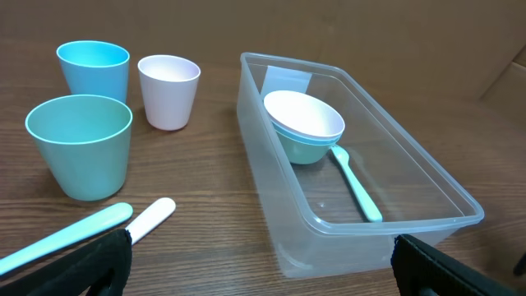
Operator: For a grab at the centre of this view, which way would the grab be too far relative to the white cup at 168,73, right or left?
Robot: right
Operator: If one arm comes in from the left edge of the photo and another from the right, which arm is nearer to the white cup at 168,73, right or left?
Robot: left
